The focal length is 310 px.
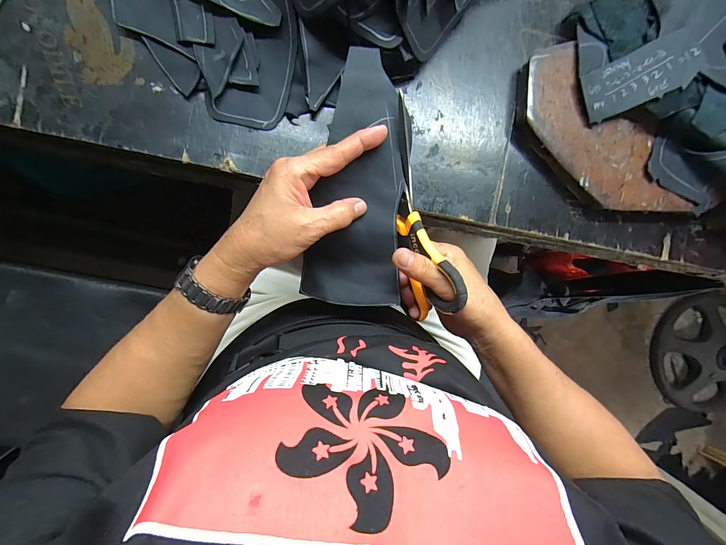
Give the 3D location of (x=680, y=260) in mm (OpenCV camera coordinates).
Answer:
(371, -15, 361)

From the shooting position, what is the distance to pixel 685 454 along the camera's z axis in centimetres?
122.3

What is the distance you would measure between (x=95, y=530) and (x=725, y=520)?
51.92 inches

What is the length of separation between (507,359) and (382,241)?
156mm

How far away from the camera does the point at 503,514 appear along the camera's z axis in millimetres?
154

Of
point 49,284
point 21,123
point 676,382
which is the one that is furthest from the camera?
point 676,382

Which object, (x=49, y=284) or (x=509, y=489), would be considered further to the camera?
(x=49, y=284)

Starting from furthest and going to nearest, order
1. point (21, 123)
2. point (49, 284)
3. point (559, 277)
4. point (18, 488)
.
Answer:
point (559, 277)
point (49, 284)
point (21, 123)
point (18, 488)

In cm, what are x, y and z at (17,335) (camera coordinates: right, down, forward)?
(-53.6, 9.7, 47.7)

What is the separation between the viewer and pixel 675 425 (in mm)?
1213

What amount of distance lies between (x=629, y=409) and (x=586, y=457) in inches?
50.90

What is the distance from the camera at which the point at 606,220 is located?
0.348 meters

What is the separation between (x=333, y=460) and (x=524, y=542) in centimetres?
9.8

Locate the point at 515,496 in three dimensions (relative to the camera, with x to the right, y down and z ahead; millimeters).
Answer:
(79, 116, 161)

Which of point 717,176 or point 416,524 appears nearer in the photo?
point 416,524

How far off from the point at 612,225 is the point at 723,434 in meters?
1.630

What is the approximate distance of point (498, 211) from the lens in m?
0.330

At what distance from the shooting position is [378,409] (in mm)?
187

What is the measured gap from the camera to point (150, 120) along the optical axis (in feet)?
0.890

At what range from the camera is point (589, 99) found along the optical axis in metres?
0.309

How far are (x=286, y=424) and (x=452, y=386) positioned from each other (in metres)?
0.128

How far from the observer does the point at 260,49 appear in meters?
0.274

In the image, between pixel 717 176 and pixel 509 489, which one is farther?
pixel 717 176
